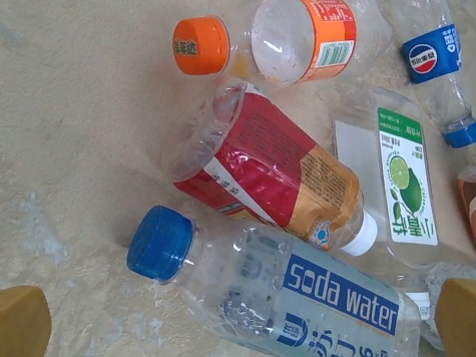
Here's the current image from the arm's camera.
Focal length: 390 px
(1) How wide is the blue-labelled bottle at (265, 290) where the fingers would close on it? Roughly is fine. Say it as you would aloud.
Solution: Two inches
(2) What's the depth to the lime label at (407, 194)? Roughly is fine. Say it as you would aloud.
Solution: Eleven inches
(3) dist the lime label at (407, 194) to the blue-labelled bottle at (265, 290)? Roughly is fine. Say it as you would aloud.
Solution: Six inches
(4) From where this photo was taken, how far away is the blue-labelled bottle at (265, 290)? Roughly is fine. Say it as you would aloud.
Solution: Seven inches
